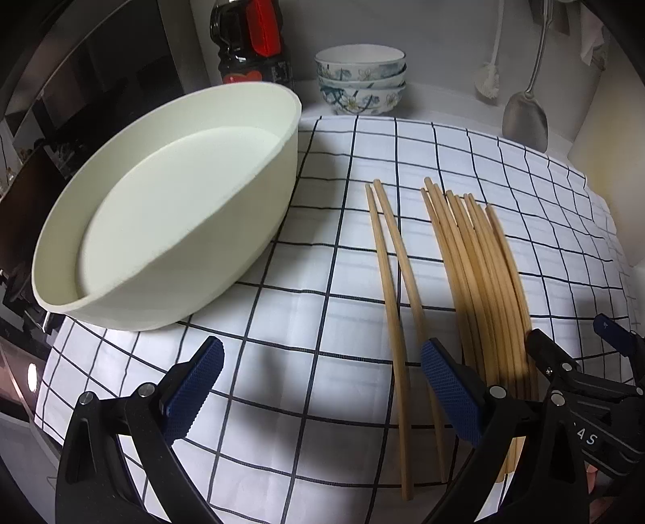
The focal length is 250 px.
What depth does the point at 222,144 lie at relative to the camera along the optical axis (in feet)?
0.76

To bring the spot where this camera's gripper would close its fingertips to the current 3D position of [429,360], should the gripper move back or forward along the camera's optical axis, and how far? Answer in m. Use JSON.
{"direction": "back", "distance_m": 0.031}

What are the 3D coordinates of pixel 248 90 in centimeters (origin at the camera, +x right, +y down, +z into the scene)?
(-8.0, -19.4, 20.8)

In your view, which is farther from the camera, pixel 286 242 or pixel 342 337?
pixel 286 242

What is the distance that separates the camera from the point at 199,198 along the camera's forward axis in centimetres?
18.6

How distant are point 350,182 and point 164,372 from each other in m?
0.22

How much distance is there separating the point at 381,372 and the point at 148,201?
0.25 metres

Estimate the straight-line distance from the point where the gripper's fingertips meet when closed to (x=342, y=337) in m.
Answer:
0.02

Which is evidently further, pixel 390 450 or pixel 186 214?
pixel 186 214

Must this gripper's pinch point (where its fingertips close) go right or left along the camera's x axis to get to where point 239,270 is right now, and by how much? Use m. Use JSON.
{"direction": "left", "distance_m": 0.052}

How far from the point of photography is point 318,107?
31.9 centimetres

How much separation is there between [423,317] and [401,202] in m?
0.10

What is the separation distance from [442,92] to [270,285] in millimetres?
392

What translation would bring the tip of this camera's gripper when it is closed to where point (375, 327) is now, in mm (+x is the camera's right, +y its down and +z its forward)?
(33, 1, 18)

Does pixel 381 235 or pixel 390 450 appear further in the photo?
pixel 381 235

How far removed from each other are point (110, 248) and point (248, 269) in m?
0.15

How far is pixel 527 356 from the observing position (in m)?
0.12

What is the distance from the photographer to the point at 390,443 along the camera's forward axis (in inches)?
4.32

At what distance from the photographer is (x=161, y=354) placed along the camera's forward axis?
0.14m

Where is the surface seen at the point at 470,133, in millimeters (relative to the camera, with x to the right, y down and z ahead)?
(183, -169, 233)

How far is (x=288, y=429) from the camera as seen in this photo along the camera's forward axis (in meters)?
0.12

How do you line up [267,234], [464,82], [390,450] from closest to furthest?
[390,450] < [267,234] < [464,82]

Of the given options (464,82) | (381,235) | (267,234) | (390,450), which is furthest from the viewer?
(464,82)

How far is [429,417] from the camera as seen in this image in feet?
0.38

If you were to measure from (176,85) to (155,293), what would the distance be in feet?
1.17

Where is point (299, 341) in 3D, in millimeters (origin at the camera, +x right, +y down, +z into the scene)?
(-14, 43, 145)

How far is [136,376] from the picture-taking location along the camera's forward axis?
0.13 m
